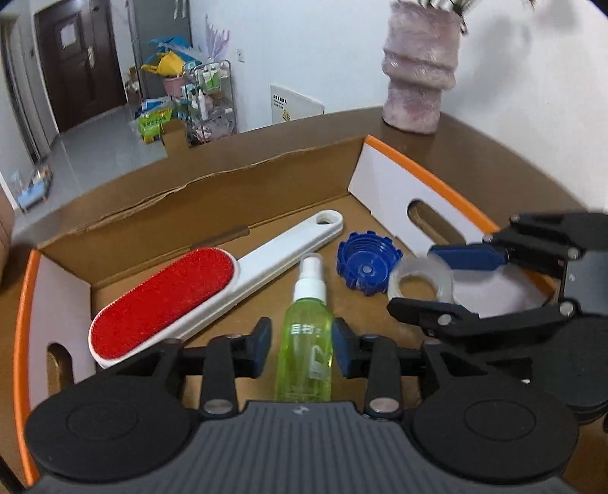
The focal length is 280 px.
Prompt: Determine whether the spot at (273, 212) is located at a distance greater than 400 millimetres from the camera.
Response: No

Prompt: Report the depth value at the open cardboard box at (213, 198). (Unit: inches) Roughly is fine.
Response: Roughly 9 inches

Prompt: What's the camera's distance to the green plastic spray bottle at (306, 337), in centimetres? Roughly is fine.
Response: Roughly 14 centimetres

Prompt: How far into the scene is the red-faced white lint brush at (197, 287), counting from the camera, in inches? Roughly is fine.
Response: Roughly 7 inches

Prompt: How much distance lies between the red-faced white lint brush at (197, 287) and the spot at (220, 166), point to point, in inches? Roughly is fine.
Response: Roughly 9 inches

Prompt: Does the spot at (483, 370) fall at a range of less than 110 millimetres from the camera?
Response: Yes

